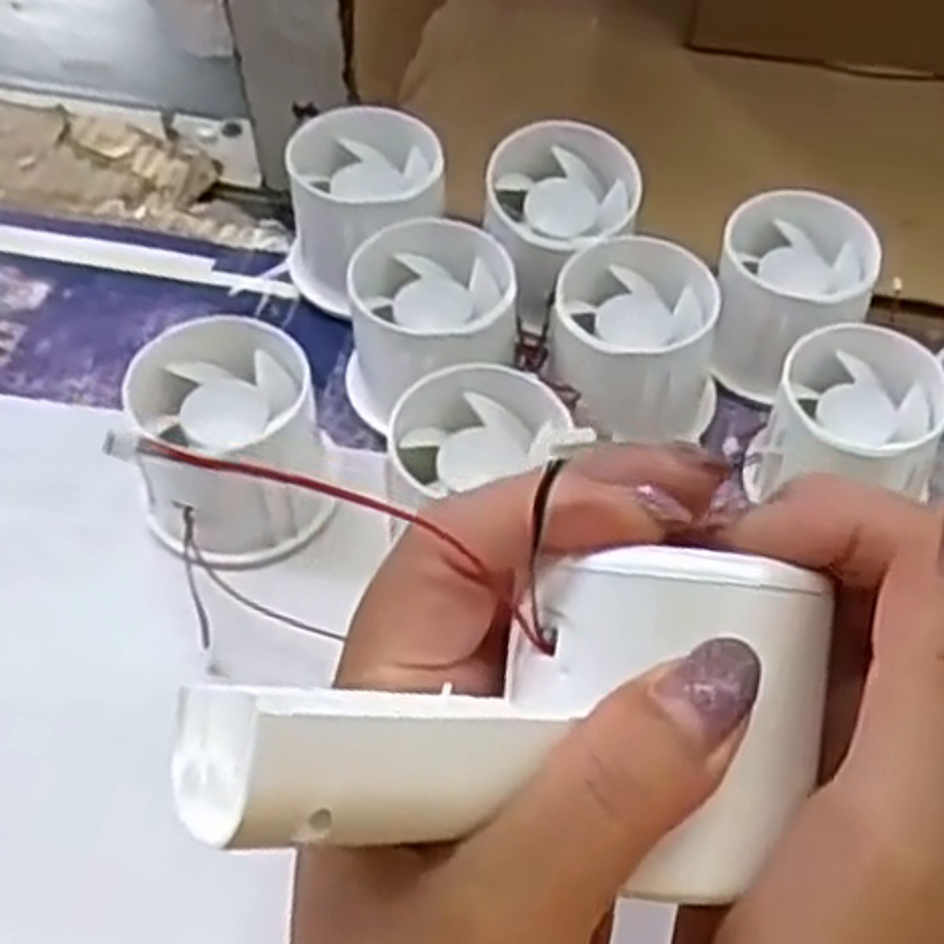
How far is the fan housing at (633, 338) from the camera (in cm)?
40.4
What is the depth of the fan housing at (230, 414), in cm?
37.0
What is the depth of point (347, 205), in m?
0.412
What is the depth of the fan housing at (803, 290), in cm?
42.3
